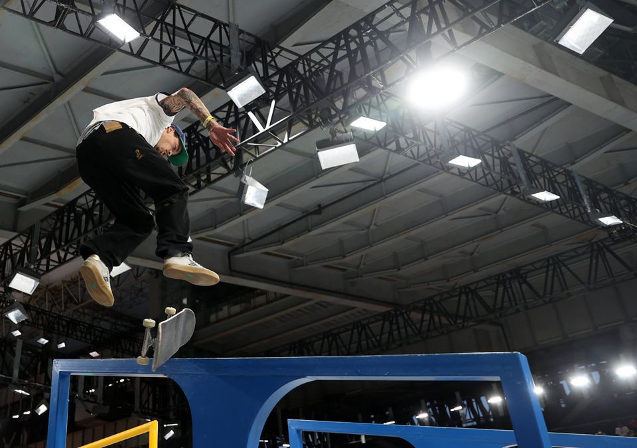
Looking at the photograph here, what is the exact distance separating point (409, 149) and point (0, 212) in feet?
27.8

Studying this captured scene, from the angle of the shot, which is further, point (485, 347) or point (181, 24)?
point (485, 347)

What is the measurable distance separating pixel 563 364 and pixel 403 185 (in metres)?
10.4

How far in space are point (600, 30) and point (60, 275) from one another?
18381 millimetres

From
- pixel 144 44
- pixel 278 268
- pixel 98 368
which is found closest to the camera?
pixel 98 368

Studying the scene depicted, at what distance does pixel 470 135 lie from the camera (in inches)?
417

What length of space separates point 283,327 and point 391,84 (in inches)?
602

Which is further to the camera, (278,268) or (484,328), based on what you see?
(484,328)

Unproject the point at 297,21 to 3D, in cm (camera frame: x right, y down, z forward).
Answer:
(-30, -293, 809)

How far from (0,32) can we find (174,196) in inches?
258

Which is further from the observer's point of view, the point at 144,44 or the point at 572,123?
the point at 572,123

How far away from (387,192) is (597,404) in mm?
10201

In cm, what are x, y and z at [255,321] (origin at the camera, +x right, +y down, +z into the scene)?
(-228, 350, 2005)

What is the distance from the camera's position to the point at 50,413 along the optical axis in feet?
8.42

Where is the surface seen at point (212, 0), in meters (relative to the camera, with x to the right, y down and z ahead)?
(-1.46, -3.09, 7.71)

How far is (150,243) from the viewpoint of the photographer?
13133mm

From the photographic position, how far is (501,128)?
1167 cm

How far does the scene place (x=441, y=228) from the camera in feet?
51.0

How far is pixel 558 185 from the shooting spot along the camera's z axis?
38.3ft

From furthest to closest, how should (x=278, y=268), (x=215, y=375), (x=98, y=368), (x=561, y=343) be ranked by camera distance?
1. (x=561, y=343)
2. (x=278, y=268)
3. (x=98, y=368)
4. (x=215, y=375)

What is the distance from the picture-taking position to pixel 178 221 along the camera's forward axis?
9.21 ft

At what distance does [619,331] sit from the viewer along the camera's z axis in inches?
728

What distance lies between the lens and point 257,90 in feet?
24.9
